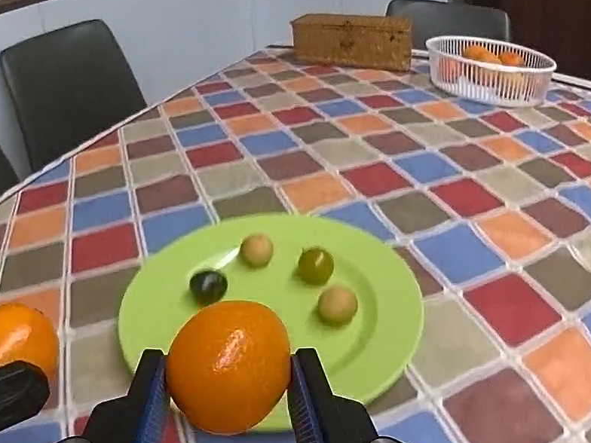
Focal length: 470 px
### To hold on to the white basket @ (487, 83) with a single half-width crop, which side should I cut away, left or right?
left

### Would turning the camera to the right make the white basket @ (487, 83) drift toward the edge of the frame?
no

